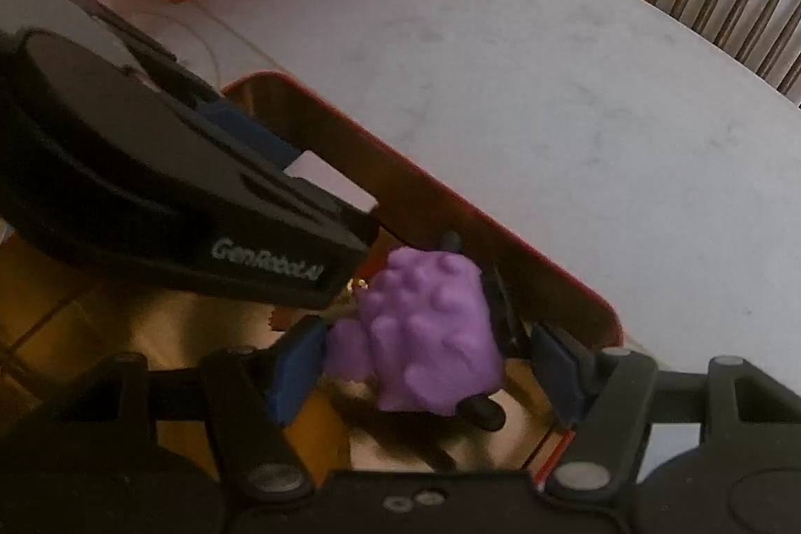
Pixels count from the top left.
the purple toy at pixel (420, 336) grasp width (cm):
4.1
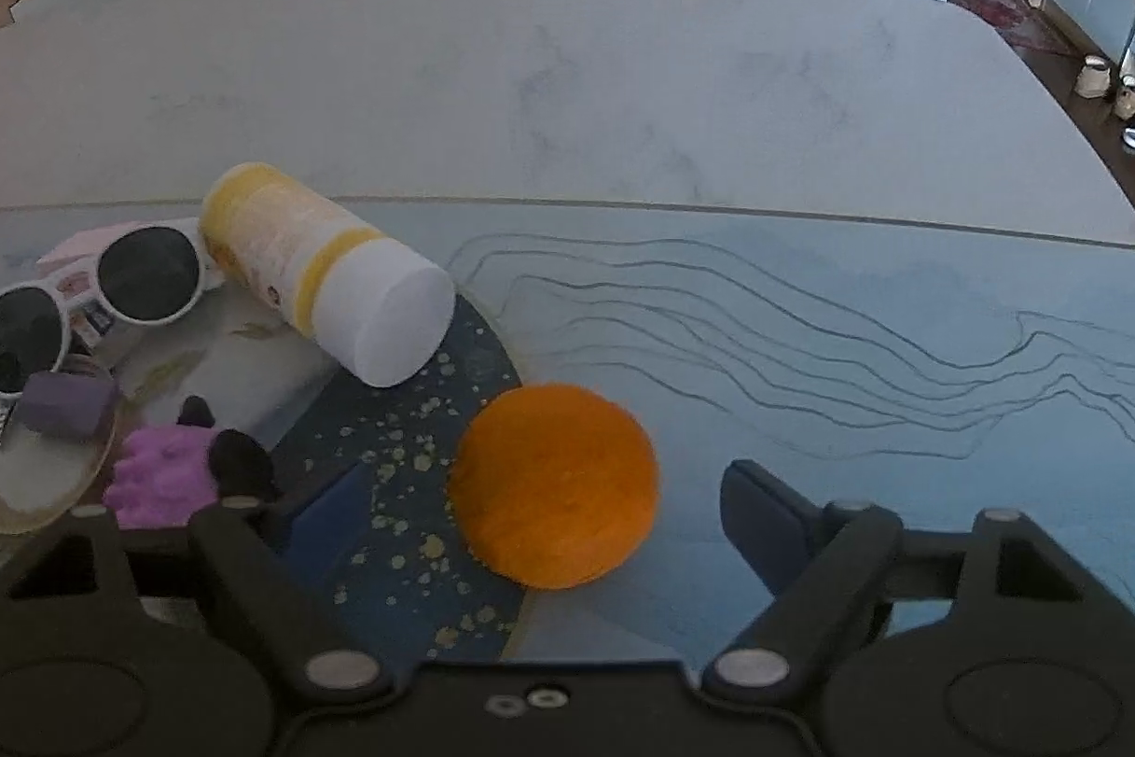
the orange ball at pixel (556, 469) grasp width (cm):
5.1
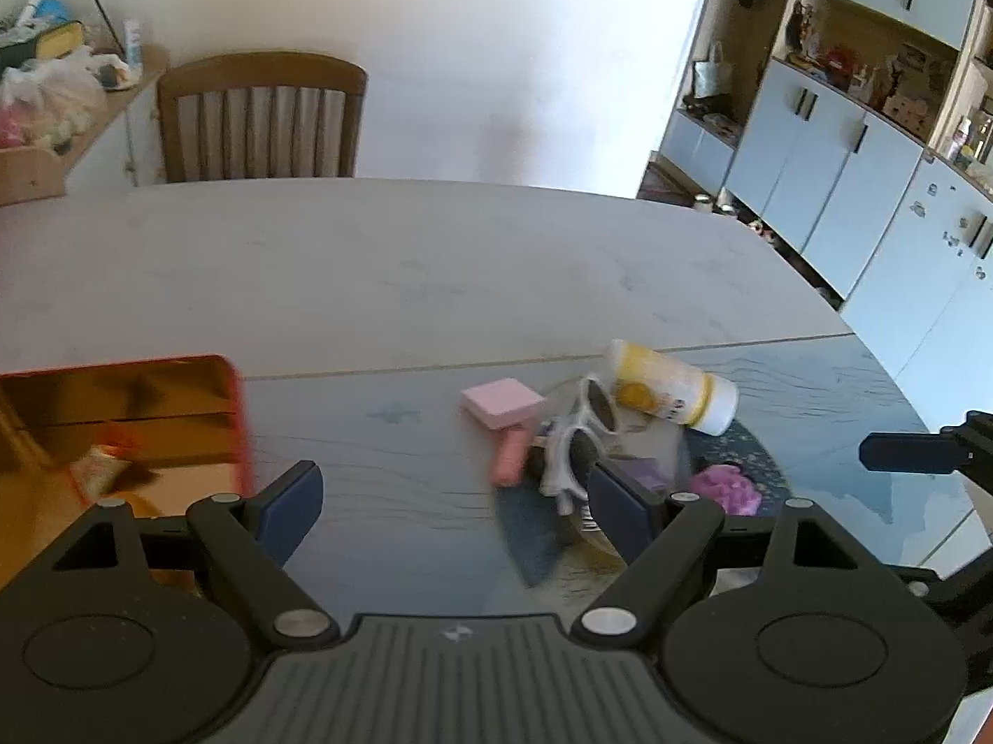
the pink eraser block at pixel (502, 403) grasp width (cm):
4.6
